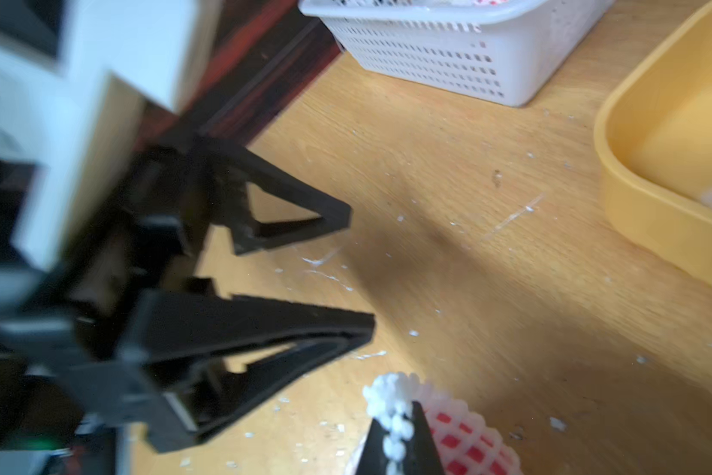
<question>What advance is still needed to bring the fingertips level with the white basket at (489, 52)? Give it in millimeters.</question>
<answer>About 214 millimeters.</answer>
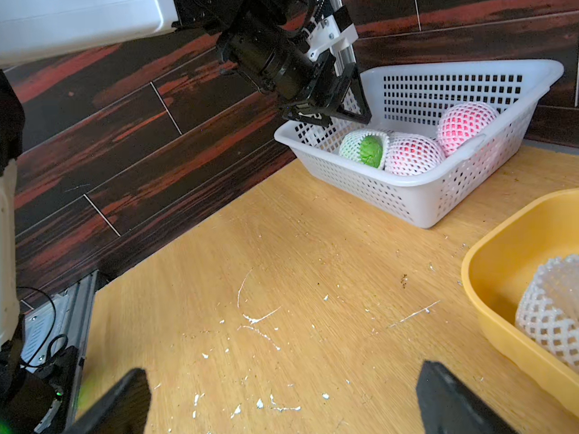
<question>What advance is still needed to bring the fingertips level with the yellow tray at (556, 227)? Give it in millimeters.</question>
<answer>About 185 millimeters.</answer>
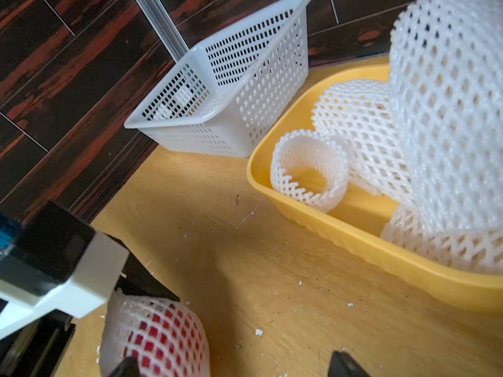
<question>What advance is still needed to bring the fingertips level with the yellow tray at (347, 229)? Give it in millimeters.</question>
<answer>About 96 millimeters.</answer>
